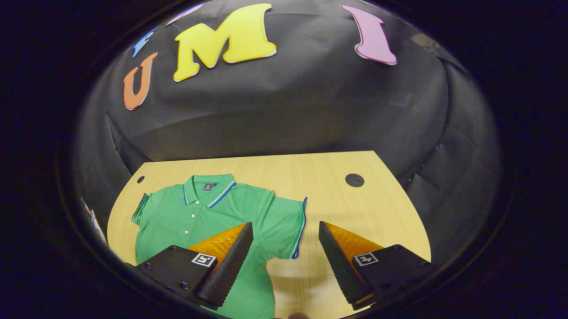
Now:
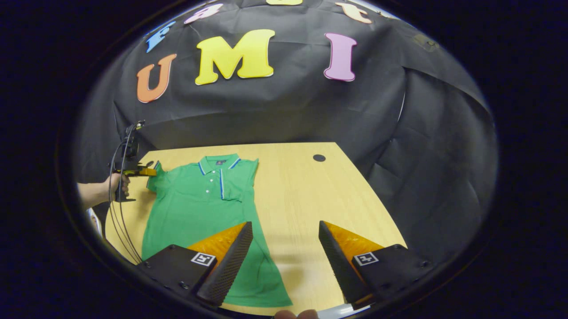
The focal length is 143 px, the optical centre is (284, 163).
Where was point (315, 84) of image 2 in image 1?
[344, 65]
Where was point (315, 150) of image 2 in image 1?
[346, 164]
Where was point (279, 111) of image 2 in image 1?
[292, 108]
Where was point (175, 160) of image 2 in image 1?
[164, 176]
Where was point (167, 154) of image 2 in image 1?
[159, 168]
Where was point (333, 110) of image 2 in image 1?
[372, 105]
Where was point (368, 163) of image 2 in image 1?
[408, 174]
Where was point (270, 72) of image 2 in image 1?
[272, 50]
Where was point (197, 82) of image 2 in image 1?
[176, 78]
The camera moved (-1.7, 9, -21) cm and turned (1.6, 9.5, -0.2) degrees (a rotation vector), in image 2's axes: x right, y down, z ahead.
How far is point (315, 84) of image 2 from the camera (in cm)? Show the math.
Same point in image 1: (344, 65)
Lens distortion: too large to triangulate
Estimated depth ~ 51.2 cm
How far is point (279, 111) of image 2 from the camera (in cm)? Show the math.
Same point in image 1: (292, 108)
Lens distortion: too large to triangulate
Estimated depth ~ 58.9 cm
